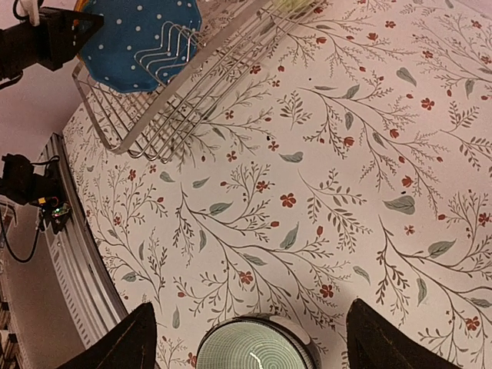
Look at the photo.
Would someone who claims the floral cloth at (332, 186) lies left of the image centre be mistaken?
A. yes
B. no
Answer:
A
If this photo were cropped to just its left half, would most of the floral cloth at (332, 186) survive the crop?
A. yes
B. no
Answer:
B
